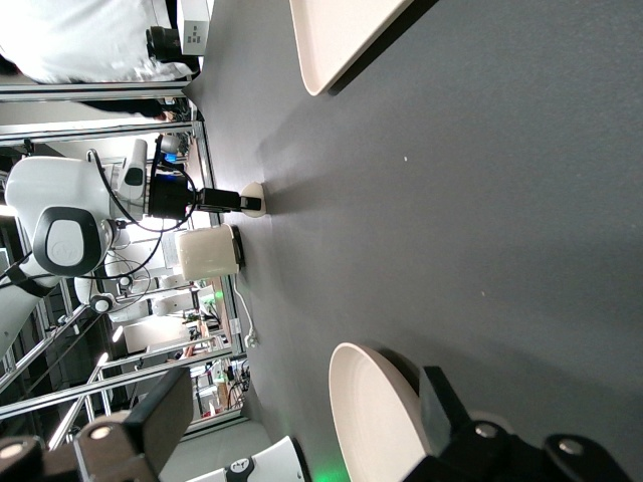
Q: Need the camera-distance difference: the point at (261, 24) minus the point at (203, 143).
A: -109.3 cm
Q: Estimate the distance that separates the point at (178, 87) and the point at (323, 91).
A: 116.6 cm
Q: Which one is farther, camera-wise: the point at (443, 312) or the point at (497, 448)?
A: the point at (443, 312)
